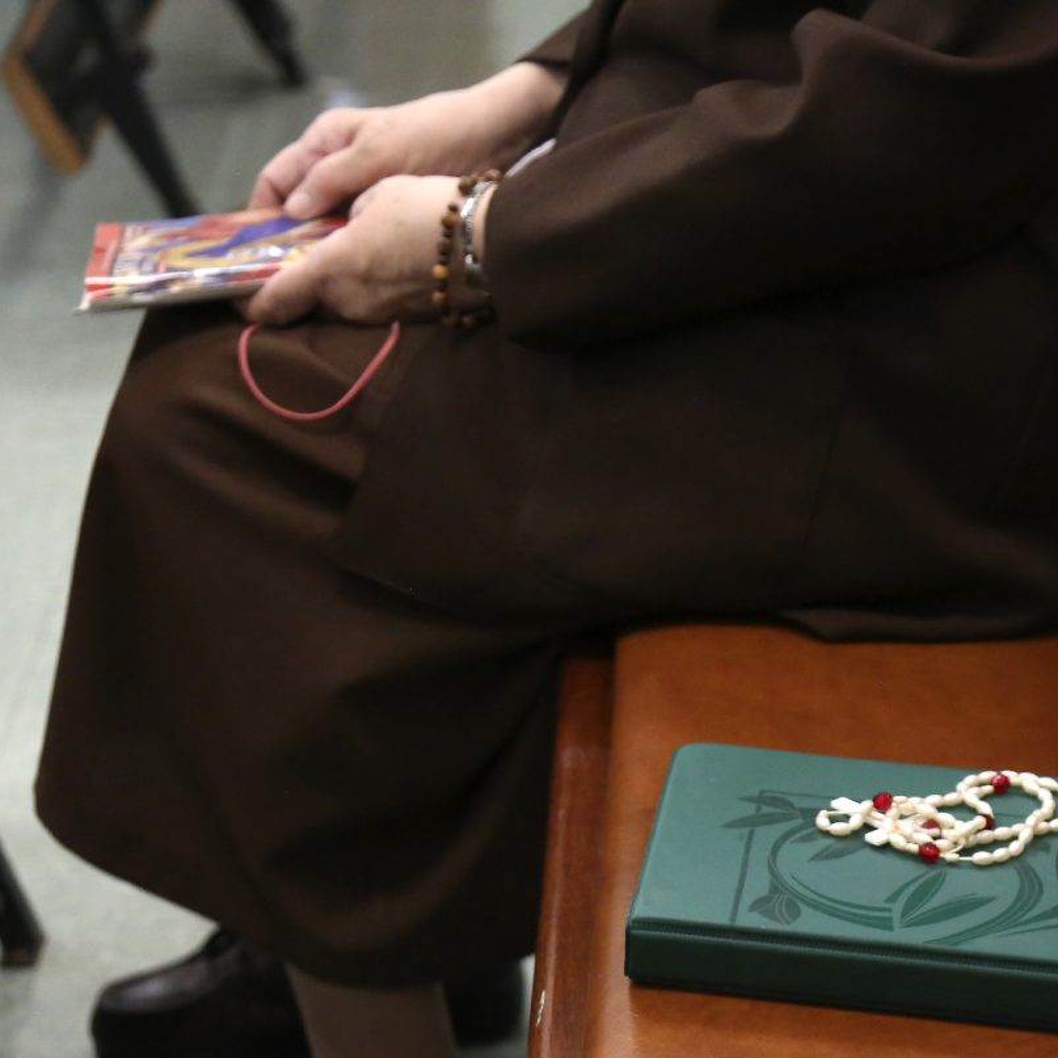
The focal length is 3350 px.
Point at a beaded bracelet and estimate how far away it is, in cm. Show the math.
Position in the image: (462, 249)
Endpoints: (452, 325), (470, 175)
Size in the image = sqrt((470 - 452)**2 + (325 - 175)**2) = 151 px
True size ~ 7.1 cm
Distance from the camera = focal length * true size / size in the image = 3350 * 7.1 / 151 = 157.5 cm
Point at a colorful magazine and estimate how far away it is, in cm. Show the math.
Position in the image: (193, 257)
Endpoints: (84, 278), (344, 224)
Size in the image = sqrt((344 - 84)**2 + (278 - 224)**2) = 266 px
True size ~ 12.9 cm
Distance from the camera = focal length * true size / size in the image = 3350 * 12.9 / 266 = 162.5 cm
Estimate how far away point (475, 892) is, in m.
1.62
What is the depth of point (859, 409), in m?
1.52
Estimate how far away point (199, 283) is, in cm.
160.3
